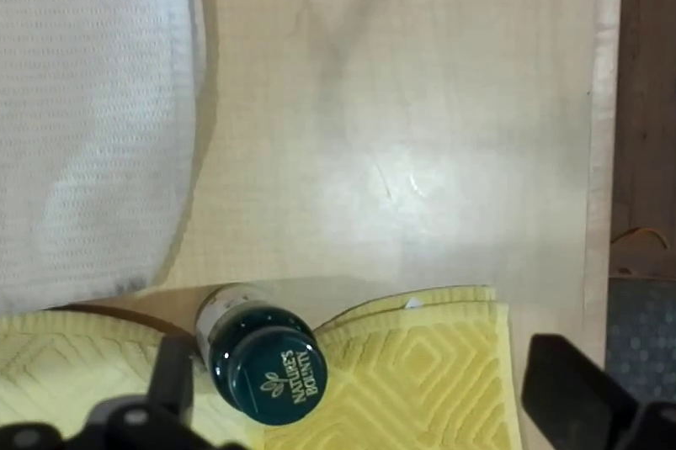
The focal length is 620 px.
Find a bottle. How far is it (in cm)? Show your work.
Location: (260, 351)
Opposite edges: (226, 400), (290, 312)
Span in pixels = sqrt((290 - 226)^2 + (400 - 312)^2) = 109 px
Physical span: about 4.7 cm
Distance from the camera = focal length * physical span / span in pixels = 620 * 4.7 / 109 = 26.7 cm
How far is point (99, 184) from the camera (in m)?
0.303
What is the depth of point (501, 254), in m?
0.375
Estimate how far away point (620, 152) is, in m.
1.247
